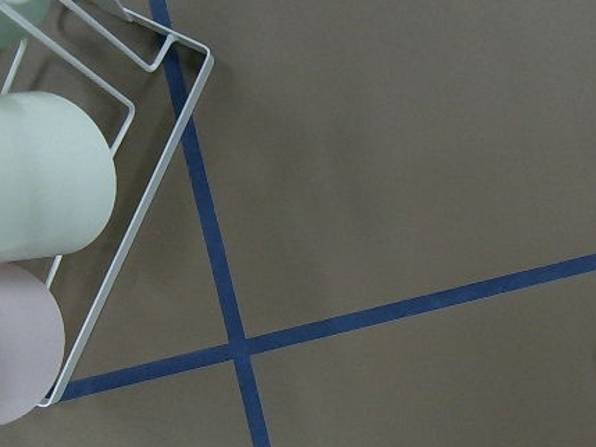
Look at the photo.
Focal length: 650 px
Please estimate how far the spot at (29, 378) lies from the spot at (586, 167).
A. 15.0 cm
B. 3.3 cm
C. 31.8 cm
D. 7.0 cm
C.
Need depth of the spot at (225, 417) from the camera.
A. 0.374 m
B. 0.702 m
A.
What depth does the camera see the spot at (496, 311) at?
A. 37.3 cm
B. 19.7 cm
A.
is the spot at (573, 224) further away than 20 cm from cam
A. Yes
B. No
A.
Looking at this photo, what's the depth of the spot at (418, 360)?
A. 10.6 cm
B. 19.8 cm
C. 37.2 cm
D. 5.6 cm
C.
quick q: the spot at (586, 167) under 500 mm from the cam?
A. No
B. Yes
B.
